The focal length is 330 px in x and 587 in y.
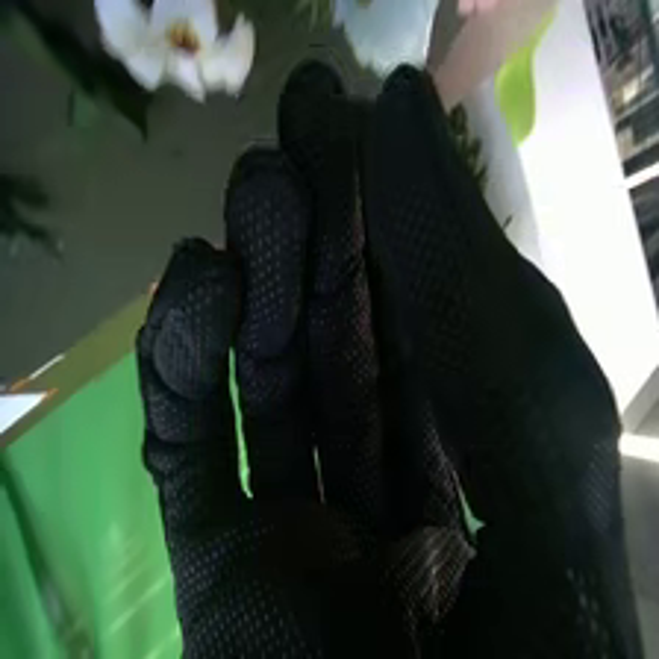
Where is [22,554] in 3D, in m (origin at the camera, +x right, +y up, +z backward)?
(-0.998, -0.411, -1.062)

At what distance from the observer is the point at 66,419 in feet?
3.698

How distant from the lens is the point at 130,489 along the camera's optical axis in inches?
46.00

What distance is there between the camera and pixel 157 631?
114.9cm

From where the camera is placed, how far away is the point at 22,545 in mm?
1064

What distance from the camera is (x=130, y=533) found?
1154mm

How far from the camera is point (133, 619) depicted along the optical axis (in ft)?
3.711

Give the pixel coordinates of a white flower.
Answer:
(180, 45)

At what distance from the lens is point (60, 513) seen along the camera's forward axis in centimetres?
109.9

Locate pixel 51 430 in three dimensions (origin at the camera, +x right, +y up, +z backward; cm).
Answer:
(-94.8, -19.7, -111.0)

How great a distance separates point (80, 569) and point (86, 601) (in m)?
0.063

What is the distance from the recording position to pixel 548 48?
9.202 ft

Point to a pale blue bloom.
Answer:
[386, 30]
